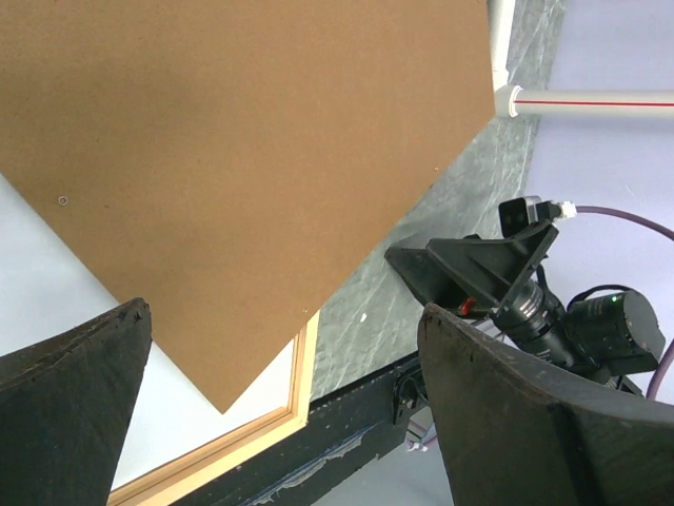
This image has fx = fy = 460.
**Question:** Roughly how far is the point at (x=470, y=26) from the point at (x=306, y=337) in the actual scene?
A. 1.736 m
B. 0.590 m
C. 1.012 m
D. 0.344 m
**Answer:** D

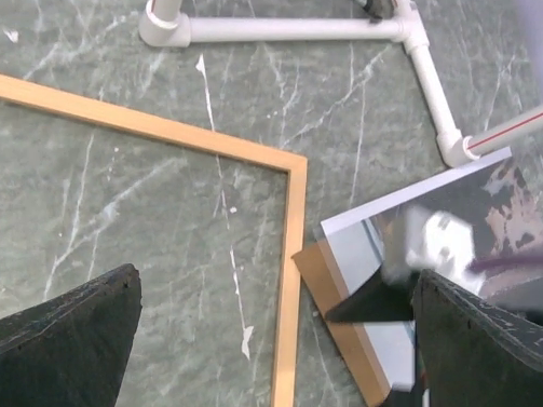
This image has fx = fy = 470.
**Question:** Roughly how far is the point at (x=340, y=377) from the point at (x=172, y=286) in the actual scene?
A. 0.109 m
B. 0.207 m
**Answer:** B

